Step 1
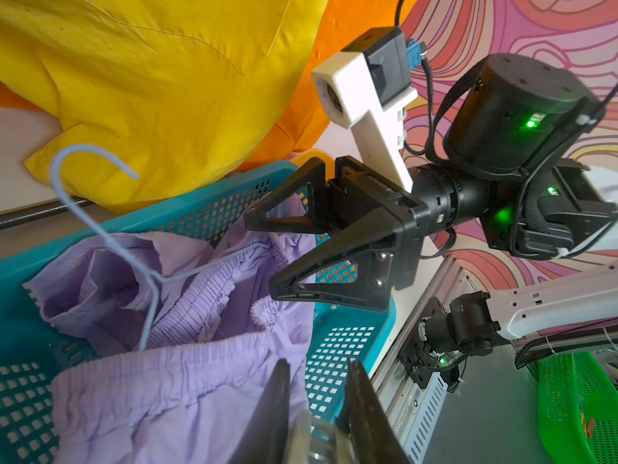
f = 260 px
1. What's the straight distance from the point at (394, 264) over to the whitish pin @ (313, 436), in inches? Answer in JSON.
{"value_in": 4.3}
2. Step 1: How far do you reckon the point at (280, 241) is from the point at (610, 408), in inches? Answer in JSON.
{"value_in": 41.7}
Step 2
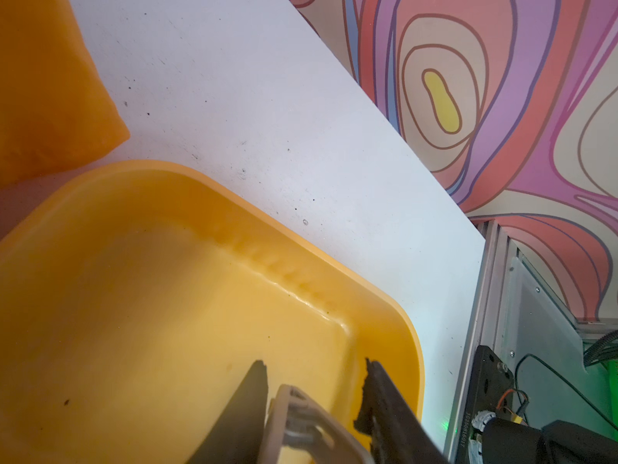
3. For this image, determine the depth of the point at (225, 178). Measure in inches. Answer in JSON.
{"value_in": 8.9}
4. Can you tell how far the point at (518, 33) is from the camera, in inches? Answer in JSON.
{"value_in": 10.7}
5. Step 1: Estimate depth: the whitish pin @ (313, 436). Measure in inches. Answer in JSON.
{"value_in": 2.6}
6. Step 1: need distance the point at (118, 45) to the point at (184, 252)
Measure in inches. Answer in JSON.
{"value_in": 6.4}
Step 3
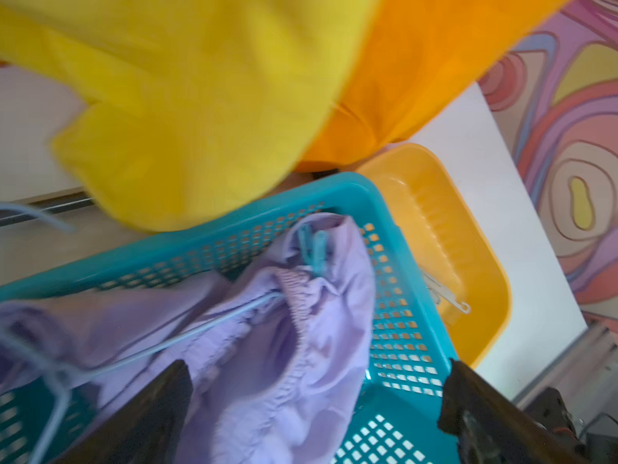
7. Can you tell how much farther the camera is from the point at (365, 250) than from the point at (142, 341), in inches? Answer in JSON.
{"value_in": 2.7}
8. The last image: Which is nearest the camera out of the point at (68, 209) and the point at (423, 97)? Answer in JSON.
{"value": "point at (423, 97)"}
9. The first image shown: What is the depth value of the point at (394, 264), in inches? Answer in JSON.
{"value_in": 6.3}
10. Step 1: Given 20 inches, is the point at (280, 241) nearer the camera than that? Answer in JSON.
{"value": true}
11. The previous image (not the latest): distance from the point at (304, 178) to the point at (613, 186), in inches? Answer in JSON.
{"value_in": 15.4}
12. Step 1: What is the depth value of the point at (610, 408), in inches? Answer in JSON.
{"value_in": 27.4}
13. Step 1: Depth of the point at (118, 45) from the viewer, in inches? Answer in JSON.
{"value_in": 8.0}
